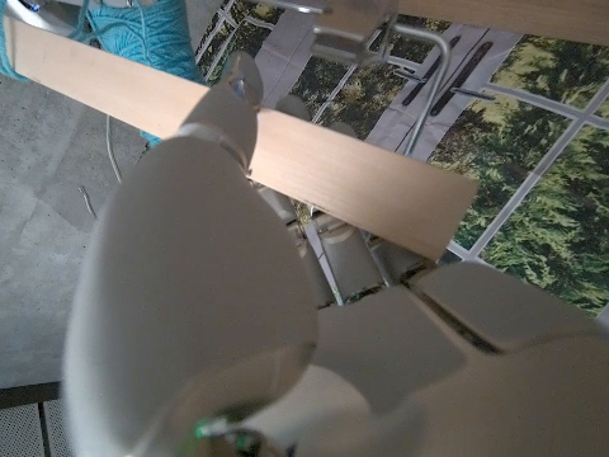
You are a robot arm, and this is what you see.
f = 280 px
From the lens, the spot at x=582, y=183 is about 0.36m away.
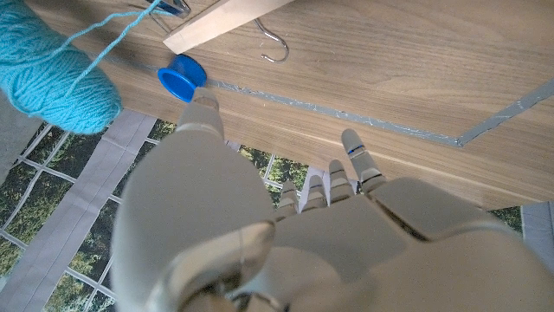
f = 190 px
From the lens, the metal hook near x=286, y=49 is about 0.27m away.
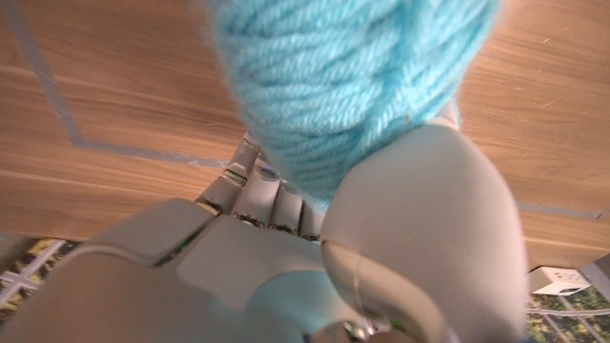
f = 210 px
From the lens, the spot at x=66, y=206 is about 0.39m away.
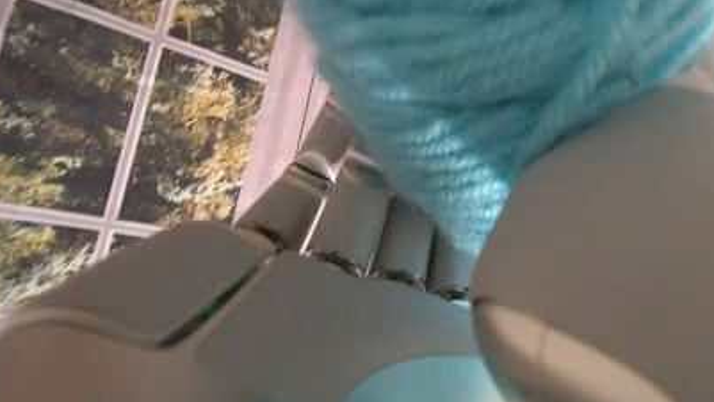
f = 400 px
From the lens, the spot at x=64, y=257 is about 0.50m away.
